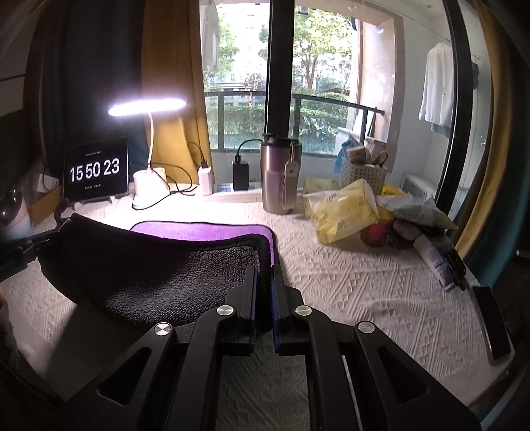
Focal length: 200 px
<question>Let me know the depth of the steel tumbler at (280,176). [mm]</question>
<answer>It's roughly 400 millimetres from the lens.</answer>
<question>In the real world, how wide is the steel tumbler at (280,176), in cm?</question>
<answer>Something like 8.1 centimetres.</answer>
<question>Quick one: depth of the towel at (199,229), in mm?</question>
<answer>382 millimetres from the camera.</answer>
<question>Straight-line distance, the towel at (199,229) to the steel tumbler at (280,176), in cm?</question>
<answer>Estimated: 19.0 centimetres.</answer>
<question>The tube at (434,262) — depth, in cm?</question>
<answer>About 26.0 centimetres from the camera.</answer>
